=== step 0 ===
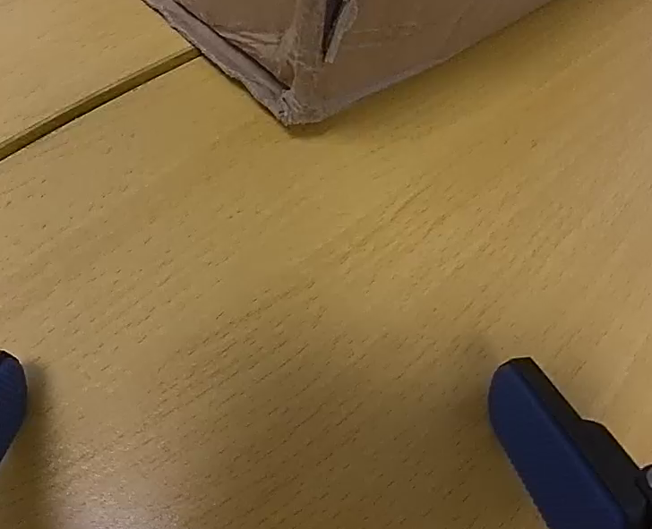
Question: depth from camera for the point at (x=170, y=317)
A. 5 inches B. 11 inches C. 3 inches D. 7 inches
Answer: A. 5 inches

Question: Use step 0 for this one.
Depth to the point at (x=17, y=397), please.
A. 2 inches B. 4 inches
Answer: B. 4 inches

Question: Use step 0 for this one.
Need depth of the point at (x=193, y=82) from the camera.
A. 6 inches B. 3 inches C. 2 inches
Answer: A. 6 inches

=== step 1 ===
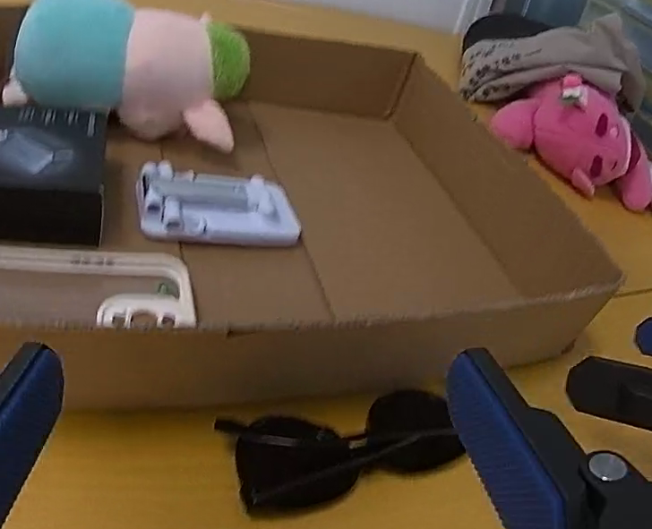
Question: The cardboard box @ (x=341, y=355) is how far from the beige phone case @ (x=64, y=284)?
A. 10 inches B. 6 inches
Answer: B. 6 inches

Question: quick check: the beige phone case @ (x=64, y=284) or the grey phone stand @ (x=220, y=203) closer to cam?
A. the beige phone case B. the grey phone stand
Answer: A. the beige phone case

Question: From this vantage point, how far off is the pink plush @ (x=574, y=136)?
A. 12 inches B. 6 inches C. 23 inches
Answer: C. 23 inches

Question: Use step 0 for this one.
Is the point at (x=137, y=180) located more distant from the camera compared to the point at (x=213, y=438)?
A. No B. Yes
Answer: B. Yes

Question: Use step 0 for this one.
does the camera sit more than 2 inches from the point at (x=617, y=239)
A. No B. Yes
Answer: B. Yes

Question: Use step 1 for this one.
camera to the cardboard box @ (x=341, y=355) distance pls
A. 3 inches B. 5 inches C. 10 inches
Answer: C. 10 inches

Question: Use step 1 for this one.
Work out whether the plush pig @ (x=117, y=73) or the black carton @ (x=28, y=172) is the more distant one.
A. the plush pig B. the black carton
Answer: A. the plush pig

